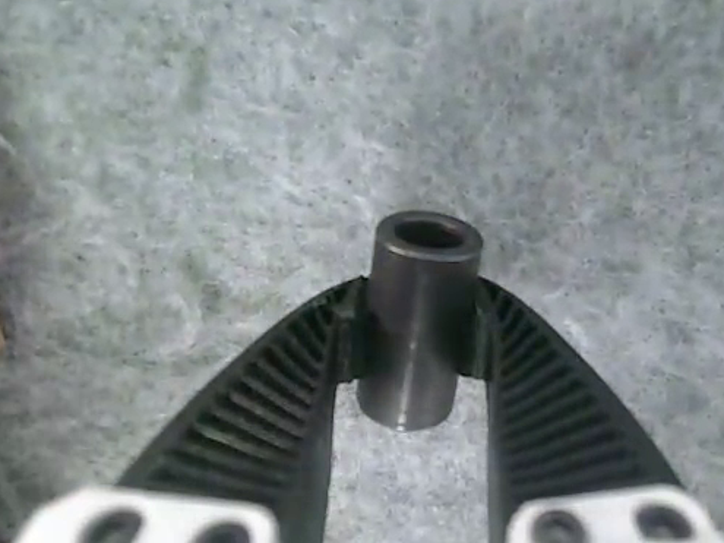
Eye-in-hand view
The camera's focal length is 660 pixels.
Q1. the sleeve at pixel (x=417, y=347), width
In centimetres, please. No need to be exact. Format: JSON
A1. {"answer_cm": 2}

Q2. Work out how long the sleeve at pixel (x=417, y=347) is. In centimetres, please. No need to be exact. Format: JSON
A2. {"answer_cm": 4}

Q3. Let me know the depth of the sleeve at pixel (x=417, y=347). In centimetres, please. No need to be exact. Format: JSON
A3. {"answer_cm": 12}

